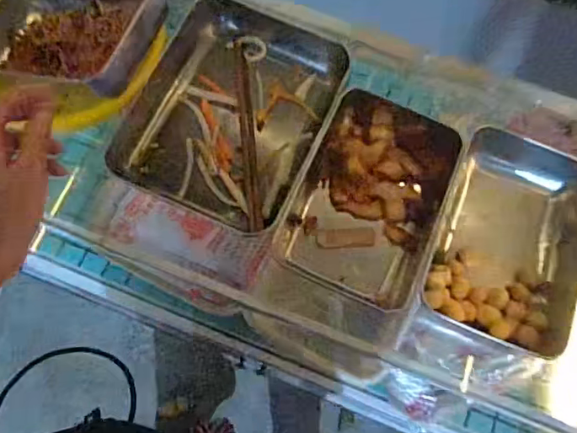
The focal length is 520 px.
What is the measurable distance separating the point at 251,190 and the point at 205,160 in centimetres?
6.3

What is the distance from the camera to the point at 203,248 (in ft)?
2.68

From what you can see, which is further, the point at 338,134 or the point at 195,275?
the point at 195,275

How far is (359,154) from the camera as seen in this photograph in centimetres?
57.4

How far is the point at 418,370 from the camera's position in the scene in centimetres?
76.7

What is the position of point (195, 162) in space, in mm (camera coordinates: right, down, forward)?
(-105, -61, 577)

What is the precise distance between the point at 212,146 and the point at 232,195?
65 millimetres

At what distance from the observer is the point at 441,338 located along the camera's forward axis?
759 mm

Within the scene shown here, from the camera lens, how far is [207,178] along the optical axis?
1.872ft

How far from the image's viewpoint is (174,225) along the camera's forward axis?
809 mm

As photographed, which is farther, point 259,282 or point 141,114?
point 259,282

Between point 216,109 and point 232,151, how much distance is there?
0.06m

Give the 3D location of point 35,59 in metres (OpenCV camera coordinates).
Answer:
(-0.292, -0.182, 0.590)

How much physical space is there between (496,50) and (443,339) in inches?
27.95

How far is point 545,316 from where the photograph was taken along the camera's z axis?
1.706ft

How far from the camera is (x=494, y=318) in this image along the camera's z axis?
53.6cm

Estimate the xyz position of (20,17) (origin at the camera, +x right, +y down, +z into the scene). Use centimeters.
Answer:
(-30.0, -22.3, 57.2)

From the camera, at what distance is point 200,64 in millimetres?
605

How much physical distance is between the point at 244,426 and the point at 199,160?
35.01 inches

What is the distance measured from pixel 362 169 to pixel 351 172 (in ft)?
0.04

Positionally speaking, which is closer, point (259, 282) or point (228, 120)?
point (228, 120)
